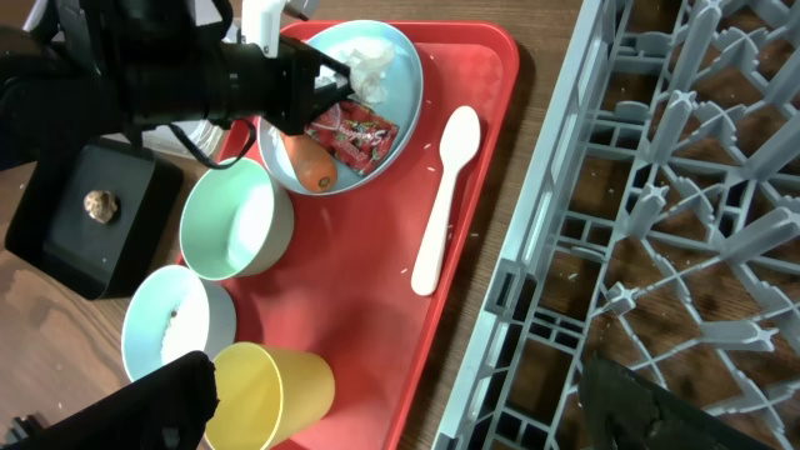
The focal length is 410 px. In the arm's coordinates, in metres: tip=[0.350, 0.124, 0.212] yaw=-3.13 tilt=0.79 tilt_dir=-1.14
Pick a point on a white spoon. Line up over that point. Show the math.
White spoon: at (459, 144)
Going straight down, the gripper lands at: (495, 354)
Error right in the picture ≈ -0.031 m
Error up in the picture ≈ 0.165 m
Picture right, in the arm's axes = (cos(yaw), sin(yaw)) = (cos(-3.13), sin(-3.13)) = (-1.000, -0.012)
Picture up, in the arm's axes = (-sin(yaw), cos(yaw)) = (0.012, -1.000)
Move = error right × picture right + error up × picture up = -0.031 × (-1.000, -0.012) + 0.165 × (0.012, -1.000) = (0.033, -0.165) m
Target = tip + move = (0.350, 0.124) + (0.033, -0.165) = (0.383, -0.041) m
Length of the move = √(0.033² + (-0.165)²) = 0.168 m
Lined up already (within 0.02 m)? 0.168 ≥ 0.02, so no
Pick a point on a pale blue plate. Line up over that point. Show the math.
Pale blue plate: at (401, 108)
Going straight down, the gripper lands at: (495, 354)
Error right in the picture ≈ -0.084 m
Error up in the picture ≈ 0.212 m
Picture right, in the arm's axes = (cos(yaw), sin(yaw)) = (cos(-3.13), sin(-3.13)) = (-1.000, -0.012)
Picture up, in the arm's axes = (-sin(yaw), cos(yaw)) = (0.012, -1.000)
Move = error right × picture right + error up × picture up = -0.084 × (-1.000, -0.012) + 0.212 × (0.012, -1.000) = (0.087, -0.211) m
Target = tip + move = (0.350, 0.124) + (0.087, -0.211) = (0.437, -0.087) m
Length of the move = √(0.087² + (-0.211)²) = 0.228 m
Lined up already (within 0.02 m)? 0.228 ≥ 0.02, so no
